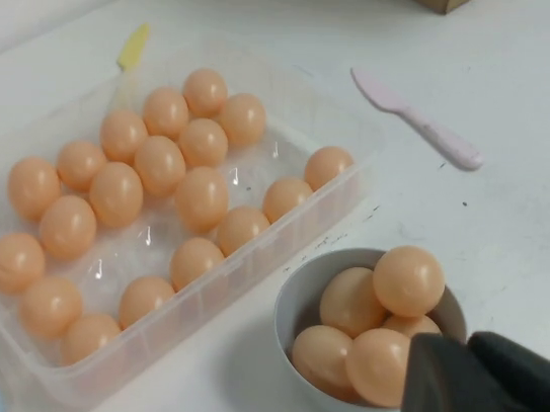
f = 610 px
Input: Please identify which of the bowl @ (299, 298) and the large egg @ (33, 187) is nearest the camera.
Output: the bowl
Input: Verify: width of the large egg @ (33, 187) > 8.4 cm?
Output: no
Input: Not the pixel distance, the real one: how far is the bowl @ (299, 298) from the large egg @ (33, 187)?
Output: 229 mm
